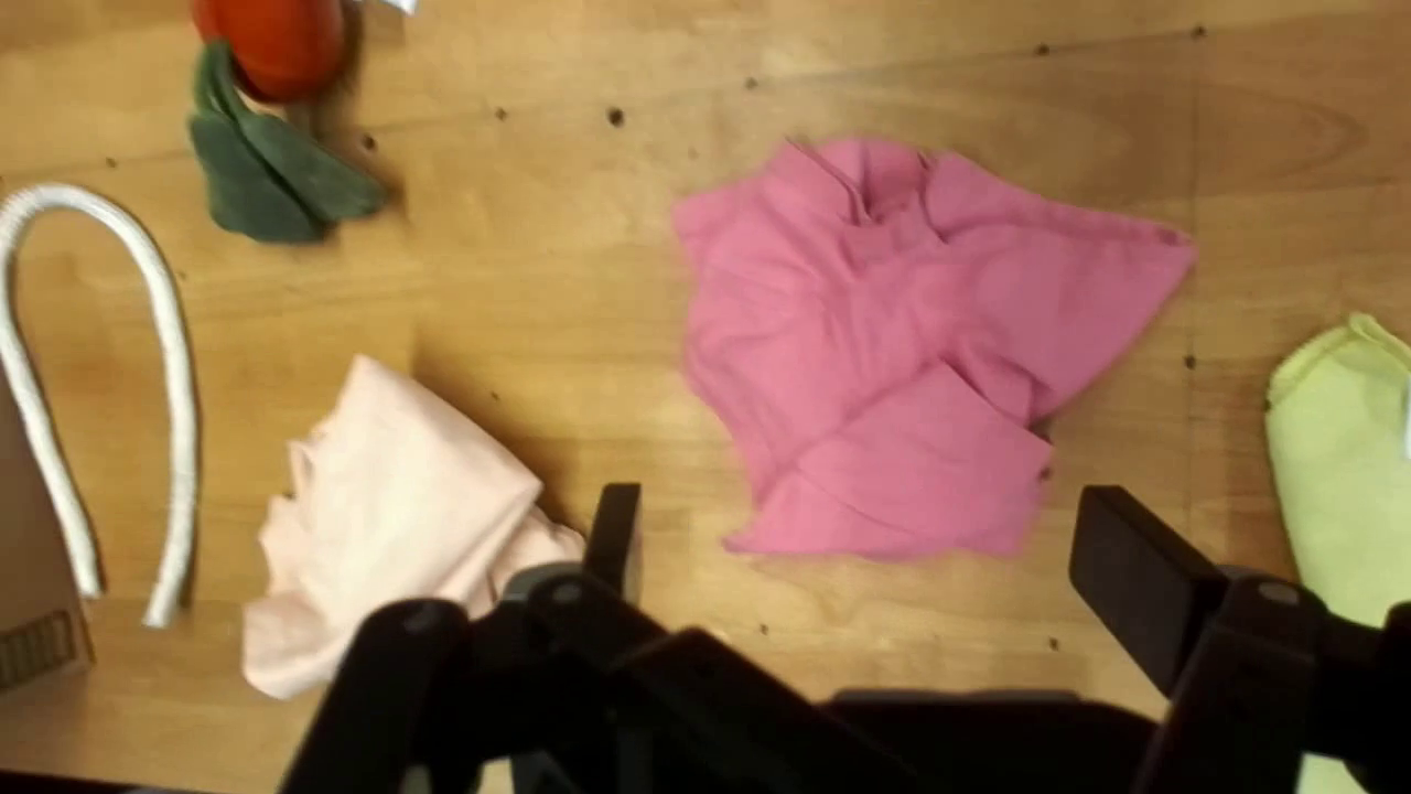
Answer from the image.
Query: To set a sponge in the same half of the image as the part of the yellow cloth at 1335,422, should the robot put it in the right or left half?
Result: right
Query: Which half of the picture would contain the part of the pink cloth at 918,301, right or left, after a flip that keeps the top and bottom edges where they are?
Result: left
